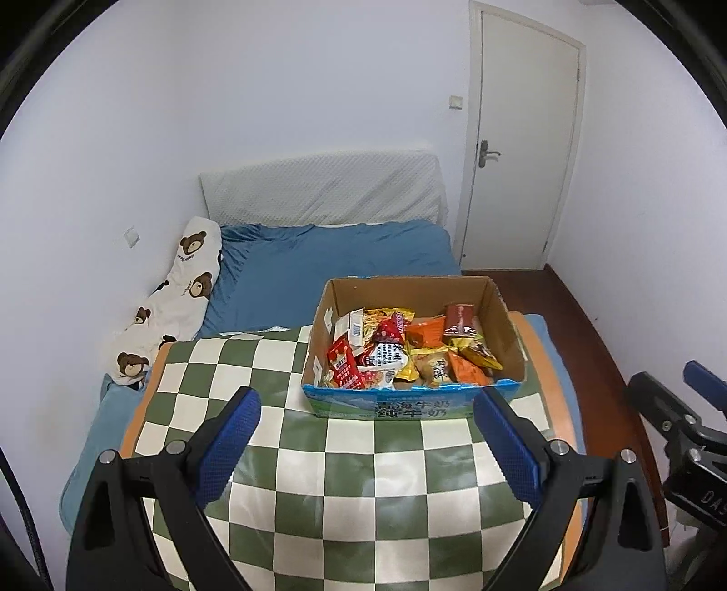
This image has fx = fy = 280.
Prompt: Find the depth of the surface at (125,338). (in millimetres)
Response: 836 mm.

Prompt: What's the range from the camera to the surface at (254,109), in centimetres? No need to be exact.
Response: 120 cm.

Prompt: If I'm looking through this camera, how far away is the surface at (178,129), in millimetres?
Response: 1092 mm.

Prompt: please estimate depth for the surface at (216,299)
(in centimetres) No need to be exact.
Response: 117 cm.

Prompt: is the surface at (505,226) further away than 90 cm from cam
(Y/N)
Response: Y.

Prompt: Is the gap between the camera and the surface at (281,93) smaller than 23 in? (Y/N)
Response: N.

